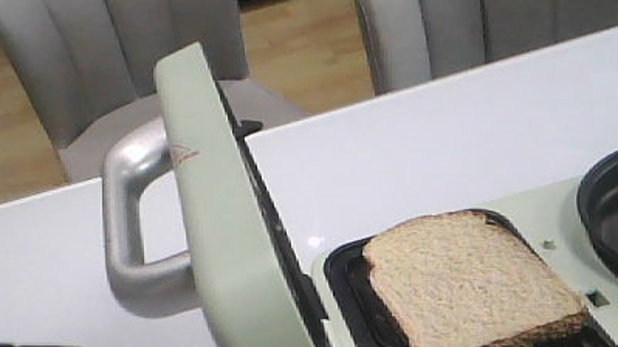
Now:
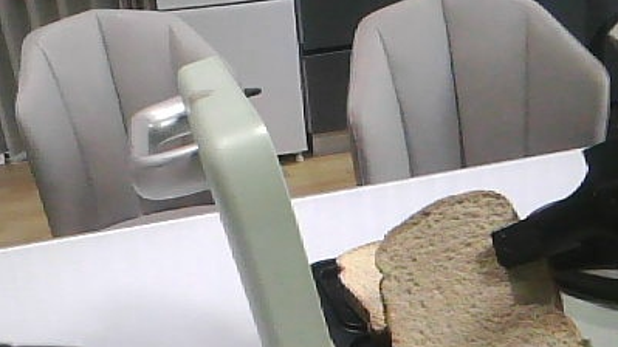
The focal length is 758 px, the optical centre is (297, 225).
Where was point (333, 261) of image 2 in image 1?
[360, 248]
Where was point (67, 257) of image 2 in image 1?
[61, 216]
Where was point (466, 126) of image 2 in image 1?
out of view
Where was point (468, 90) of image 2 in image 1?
out of view
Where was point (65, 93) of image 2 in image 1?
out of view
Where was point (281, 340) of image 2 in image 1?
out of view
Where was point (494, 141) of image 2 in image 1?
out of view
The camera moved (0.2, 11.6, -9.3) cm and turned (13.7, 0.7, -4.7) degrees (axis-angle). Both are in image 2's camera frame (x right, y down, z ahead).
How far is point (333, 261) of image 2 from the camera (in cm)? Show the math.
Match in image 1: (360, 248)
Lens distortion: small
Corrected for the turn = (360, 248) rotated by (-13.7, -0.7, 4.7) degrees = (343, 439)
Parallax in y = 439 - 261 = 178 px
Pixels from centre = 439 - 225 = 214 px
Depth = (focal length * move down - pixels from centre * move ahead) / parallax = (758 * 11.6 - 214 * (-9.3)) / 178 = (8792.8 - (-1990.2)) / 178 = 10783 / 178 = 60.6 cm
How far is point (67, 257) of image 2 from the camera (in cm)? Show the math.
Match in image 1: (61, 216)
Lens distortion: small
Corrected for the turn = (61, 216) rotated by (-13.7, -0.7, 4.7) degrees = (39, 380)
Parallax in y = 380 - 257 = 123 px
Pixels from centre = 380 - 225 = 155 px
Depth = (focal length * move down - pixels from centre * move ahead) / parallax = (758 * 11.6 - 155 * (-9.3)) / 123 = (8792.8 - (-1441.5)) / 123 = 10234.3 / 123 = 83.2 cm
